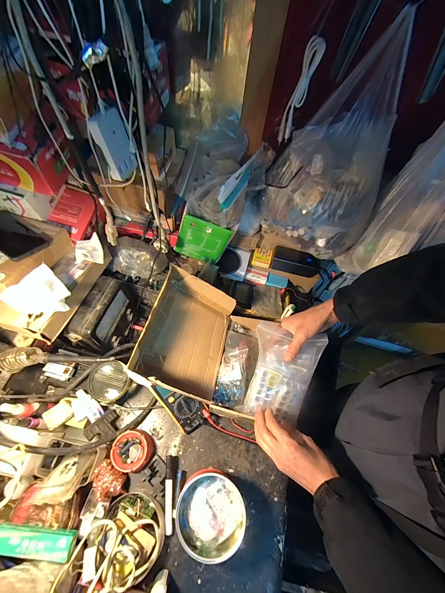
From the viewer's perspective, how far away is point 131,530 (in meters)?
0.387

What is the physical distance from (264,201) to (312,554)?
4.017ft

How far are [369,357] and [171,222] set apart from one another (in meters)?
1.041

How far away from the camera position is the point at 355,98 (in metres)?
0.472

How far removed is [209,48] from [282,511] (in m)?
0.969

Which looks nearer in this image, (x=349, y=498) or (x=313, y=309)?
(x=349, y=498)

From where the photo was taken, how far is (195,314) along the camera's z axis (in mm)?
573

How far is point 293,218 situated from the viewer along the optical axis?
0.529 m

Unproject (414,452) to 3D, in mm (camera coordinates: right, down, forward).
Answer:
(261, 218, 310)

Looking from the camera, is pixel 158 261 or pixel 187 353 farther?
pixel 158 261

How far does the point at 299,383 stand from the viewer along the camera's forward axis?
0.492m

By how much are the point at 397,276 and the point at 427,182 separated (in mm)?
190

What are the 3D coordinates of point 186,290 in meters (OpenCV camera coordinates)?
(-0.097, -0.008, 0.579)

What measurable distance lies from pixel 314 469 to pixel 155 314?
417 mm

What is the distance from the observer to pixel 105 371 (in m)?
0.522

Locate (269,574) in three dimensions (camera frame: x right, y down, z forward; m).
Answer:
(0.090, 0.551, 0.397)

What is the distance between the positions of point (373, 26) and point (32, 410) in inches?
35.60

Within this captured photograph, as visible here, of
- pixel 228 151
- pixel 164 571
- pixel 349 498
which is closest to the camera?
pixel 349 498

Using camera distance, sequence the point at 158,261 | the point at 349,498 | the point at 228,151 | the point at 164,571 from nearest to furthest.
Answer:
the point at 349,498
the point at 164,571
the point at 228,151
the point at 158,261

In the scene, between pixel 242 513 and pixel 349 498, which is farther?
pixel 242 513

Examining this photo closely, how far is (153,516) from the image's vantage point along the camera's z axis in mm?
403

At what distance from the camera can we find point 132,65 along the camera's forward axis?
0.311 meters

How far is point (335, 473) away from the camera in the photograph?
355 mm
